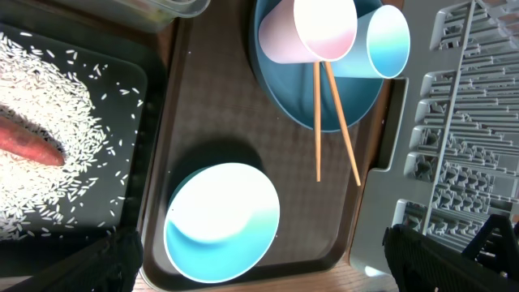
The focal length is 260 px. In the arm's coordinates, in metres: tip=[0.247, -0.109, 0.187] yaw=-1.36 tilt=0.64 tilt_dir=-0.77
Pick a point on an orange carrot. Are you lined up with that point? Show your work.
Orange carrot: at (29, 145)
Spot straight below the gripper: (157, 161)
Error right in the image ≈ -0.092 m
Error up in the image ≈ 0.021 m
Image right, in the arm's axes = (cos(yaw), sin(yaw)) = (cos(-1.36), sin(-1.36)) = (0.209, -0.978)
Image up, in the arm's axes = (-sin(yaw), cos(yaw)) = (0.978, 0.209)
Move = error right × image right + error up × image up = -0.092 × (0.209, -0.978) + 0.021 × (0.978, 0.209) = (0.001, 0.094) m
Goal = tip + move = (0.247, -0.109) + (0.001, 0.094) = (0.248, -0.015) m
Length of the move = √(0.001² + 0.094²) = 0.094 m
Lined up (within 0.02 m)? 0.094 ≥ 0.02, so no
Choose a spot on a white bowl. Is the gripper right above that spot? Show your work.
White bowl: at (220, 219)
Spot straight below the gripper: (157, 161)
Error right in the image ≈ 0.066 m
Error up in the image ≈ -0.072 m
Image right, in the arm's axes = (cos(yaw), sin(yaw)) = (cos(-1.36), sin(-1.36)) = (0.209, -0.978)
Image up, in the arm's axes = (-sin(yaw), cos(yaw)) = (0.978, 0.209)
Move = error right × image right + error up × image up = 0.066 × (0.209, -0.978) + (-0.072) × (0.978, 0.209) = (-0.057, -0.080) m
Goal = tip + move = (0.247, -0.109) + (-0.057, -0.080) = (0.190, -0.189) m
Length of the move = √((-0.057)² + (-0.080)²) = 0.098 m
Lined up (within 0.02 m)? 0.098 ≥ 0.02, so no
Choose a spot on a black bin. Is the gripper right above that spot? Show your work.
Black bin: at (139, 85)
Spot straight below the gripper: (157, 161)
Error right in the image ≈ -0.011 m
Error up in the image ≈ 0.071 m
Image right, in the arm's axes = (cos(yaw), sin(yaw)) = (cos(-1.36), sin(-1.36)) = (0.209, -0.978)
Image up, in the arm's axes = (-sin(yaw), cos(yaw)) = (0.978, 0.209)
Move = error right × image right + error up × image up = -0.011 × (0.209, -0.978) + 0.071 × (0.978, 0.209) = (0.067, 0.026) m
Goal = tip + move = (0.247, -0.109) + (0.067, 0.026) = (0.314, -0.083) m
Length of the move = √(0.067² + 0.026²) = 0.072 m
Lined up (within 0.02 m)? 0.072 ≥ 0.02, so no
